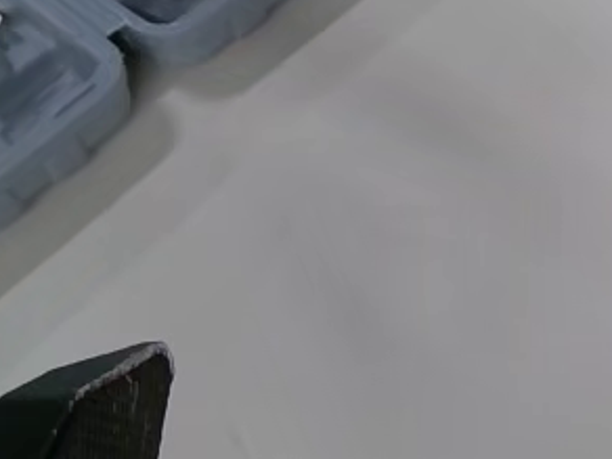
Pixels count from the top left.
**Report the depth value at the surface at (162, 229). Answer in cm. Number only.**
24.5

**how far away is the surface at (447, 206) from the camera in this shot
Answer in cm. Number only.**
23.8

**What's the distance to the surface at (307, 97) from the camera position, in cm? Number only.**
26.5

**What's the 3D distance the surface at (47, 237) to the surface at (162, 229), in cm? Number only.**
3.4

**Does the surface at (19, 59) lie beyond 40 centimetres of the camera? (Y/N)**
N

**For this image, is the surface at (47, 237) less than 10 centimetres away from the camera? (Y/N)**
N

